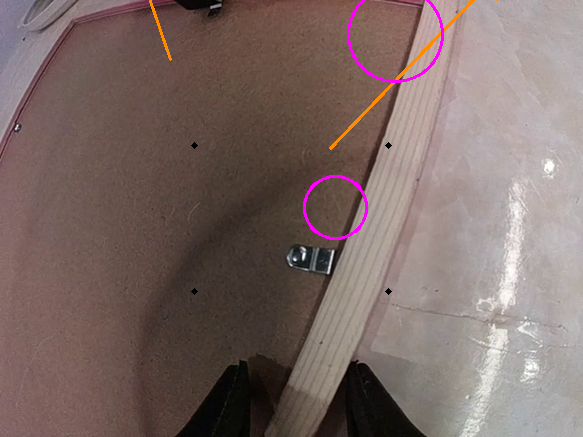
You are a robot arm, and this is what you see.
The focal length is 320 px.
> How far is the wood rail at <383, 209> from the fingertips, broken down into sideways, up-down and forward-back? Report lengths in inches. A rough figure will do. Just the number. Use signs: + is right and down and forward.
1, -2, 1
